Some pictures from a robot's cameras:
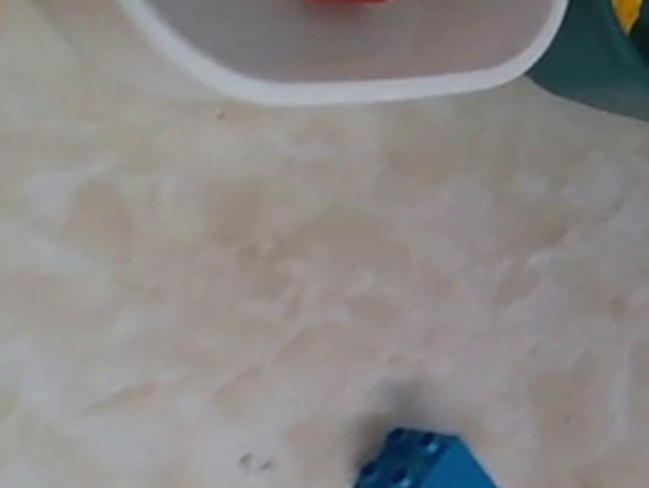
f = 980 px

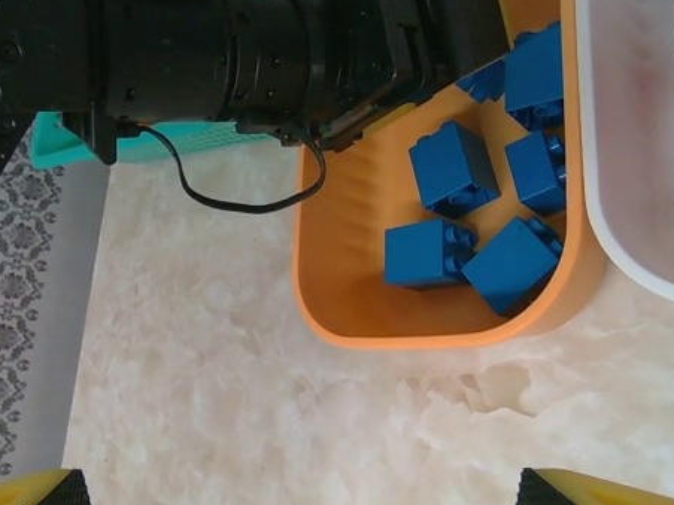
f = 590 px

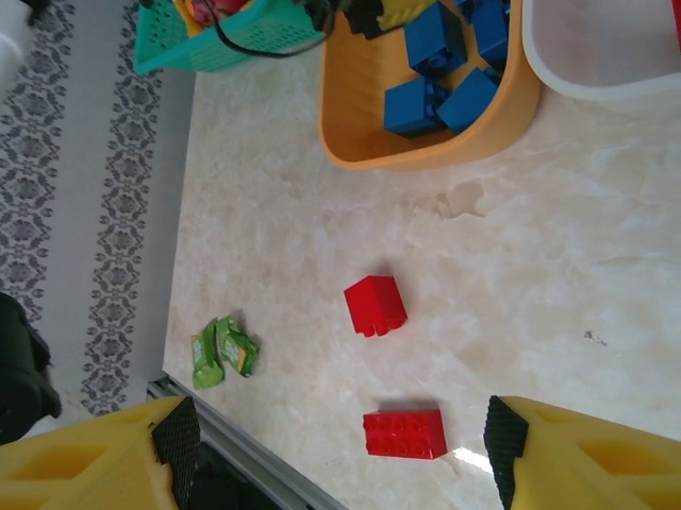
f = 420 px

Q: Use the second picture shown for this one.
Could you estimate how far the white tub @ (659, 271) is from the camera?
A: 220 millimetres
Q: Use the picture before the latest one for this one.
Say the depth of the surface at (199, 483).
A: 461 millimetres
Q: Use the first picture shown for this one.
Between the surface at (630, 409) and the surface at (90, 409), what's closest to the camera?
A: The surface at (90, 409)
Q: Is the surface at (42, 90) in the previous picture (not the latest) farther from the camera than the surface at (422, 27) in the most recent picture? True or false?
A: False
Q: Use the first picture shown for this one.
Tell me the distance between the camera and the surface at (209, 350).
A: 310 millimetres
